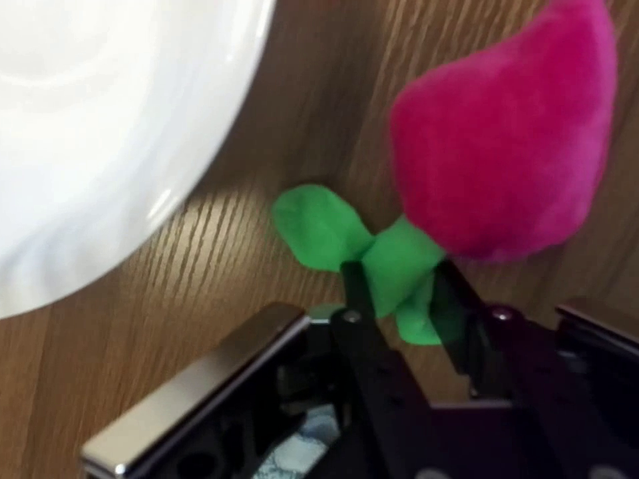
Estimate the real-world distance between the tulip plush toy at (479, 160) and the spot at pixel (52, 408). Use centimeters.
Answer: 20.9 centimeters.
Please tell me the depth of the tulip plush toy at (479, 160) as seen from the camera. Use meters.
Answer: 0.134 meters.
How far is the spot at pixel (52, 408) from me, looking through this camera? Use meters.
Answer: 0.219 meters.
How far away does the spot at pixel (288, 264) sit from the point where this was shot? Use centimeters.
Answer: 18.8 centimeters.
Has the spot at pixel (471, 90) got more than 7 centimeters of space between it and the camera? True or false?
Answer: True.
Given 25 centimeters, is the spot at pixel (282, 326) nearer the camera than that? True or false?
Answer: True.
